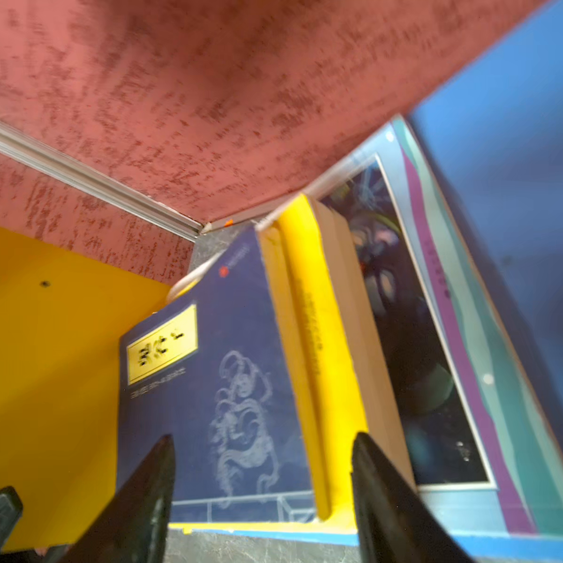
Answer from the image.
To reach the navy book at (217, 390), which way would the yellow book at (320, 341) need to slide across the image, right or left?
left
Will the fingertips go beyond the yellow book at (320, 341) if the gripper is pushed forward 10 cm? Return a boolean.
True
